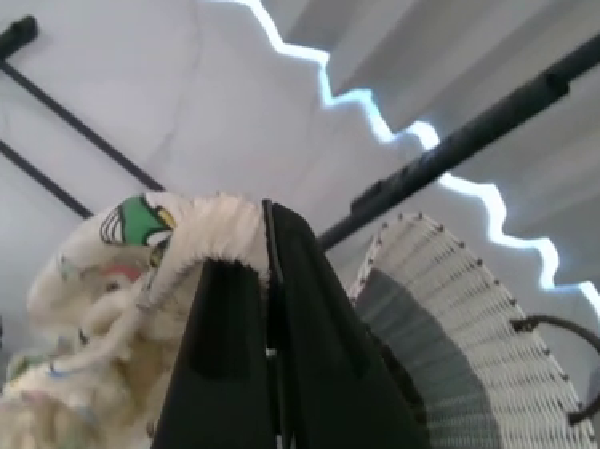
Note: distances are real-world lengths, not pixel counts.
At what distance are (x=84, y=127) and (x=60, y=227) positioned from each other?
0.238 meters

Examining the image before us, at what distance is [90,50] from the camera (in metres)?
1.123

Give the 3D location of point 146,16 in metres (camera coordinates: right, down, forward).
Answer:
(-0.380, -0.514, 1.230)

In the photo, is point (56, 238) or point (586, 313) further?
point (586, 313)

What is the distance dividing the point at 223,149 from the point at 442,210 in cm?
62.2

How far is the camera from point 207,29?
1.303 meters

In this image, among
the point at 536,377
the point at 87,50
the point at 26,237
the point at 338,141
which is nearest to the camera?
the point at 536,377

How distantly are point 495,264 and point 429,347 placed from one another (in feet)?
2.076

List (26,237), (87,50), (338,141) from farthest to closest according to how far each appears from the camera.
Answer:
(338,141) → (87,50) → (26,237)

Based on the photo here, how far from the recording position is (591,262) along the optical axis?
4.691 ft

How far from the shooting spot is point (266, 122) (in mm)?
1282

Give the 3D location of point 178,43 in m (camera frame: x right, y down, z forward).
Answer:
(-0.303, -0.447, 1.246)

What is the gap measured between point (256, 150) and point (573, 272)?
3.016ft

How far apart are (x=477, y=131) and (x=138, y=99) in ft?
2.730

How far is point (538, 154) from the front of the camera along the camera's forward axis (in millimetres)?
1380

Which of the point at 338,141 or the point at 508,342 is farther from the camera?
the point at 338,141

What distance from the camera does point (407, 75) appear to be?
4.497 ft

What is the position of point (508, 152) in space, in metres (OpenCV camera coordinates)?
(0.531, -0.187, 1.451)

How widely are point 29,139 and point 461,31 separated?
94.7 centimetres

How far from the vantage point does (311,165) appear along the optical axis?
1301 millimetres

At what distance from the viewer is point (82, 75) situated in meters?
1.091

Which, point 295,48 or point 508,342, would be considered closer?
point 508,342

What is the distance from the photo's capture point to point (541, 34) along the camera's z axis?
108.8cm
